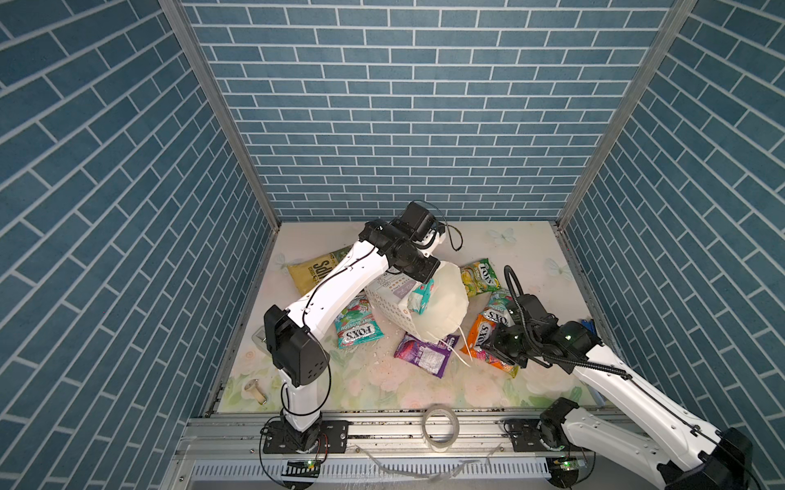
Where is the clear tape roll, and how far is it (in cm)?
(439, 444), 70.5 cm
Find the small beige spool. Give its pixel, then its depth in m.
(252, 386), 0.812 m
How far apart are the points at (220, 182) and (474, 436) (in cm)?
101.4
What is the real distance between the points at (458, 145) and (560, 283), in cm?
60.1
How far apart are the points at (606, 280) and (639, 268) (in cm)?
15.9
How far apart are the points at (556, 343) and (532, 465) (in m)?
0.396
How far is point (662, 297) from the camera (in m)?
0.784
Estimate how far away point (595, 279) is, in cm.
106.9
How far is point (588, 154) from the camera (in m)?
1.034
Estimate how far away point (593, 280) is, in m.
1.079
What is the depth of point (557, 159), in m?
1.054
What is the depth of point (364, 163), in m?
1.057
